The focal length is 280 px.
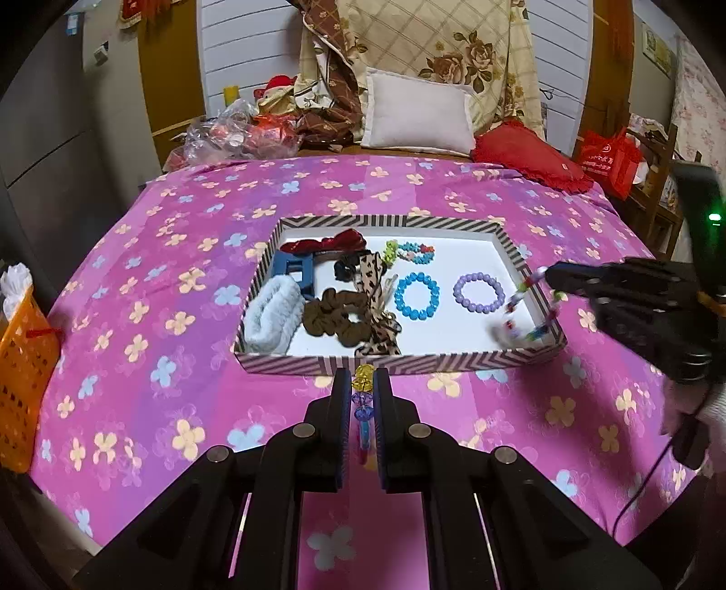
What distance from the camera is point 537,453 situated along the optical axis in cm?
19.2

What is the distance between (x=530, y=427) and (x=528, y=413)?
1.5 cm

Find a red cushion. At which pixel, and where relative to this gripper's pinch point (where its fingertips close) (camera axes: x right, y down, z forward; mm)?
[531, 159], offset (509, -478, 521)

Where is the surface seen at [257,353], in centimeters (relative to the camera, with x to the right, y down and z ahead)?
(-9.0, 4.1, 22.3)

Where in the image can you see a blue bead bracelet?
(418, 295)

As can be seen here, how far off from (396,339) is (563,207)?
60.9 centimetres

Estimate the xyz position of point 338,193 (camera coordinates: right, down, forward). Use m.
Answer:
(-0.047, -0.214, 0.506)

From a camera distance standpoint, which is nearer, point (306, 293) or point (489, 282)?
point (306, 293)

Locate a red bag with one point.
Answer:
(612, 159)

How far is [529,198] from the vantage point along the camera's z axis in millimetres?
546

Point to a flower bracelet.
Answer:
[414, 252]

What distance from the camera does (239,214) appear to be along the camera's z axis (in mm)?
462

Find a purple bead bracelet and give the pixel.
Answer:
(479, 292)

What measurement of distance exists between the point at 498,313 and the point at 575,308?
0.14 meters

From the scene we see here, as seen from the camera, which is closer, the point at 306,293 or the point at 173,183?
the point at 306,293

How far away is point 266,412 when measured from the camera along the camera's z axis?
0.23 metres

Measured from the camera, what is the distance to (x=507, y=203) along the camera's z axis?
511 mm

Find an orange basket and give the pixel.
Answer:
(22, 381)

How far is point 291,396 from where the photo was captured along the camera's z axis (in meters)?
0.24

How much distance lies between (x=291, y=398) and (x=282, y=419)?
0.02m

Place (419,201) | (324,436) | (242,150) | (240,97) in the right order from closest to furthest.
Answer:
(324,436) < (419,201) < (242,150) < (240,97)

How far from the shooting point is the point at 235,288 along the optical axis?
0.33 metres

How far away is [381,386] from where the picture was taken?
10.8 centimetres
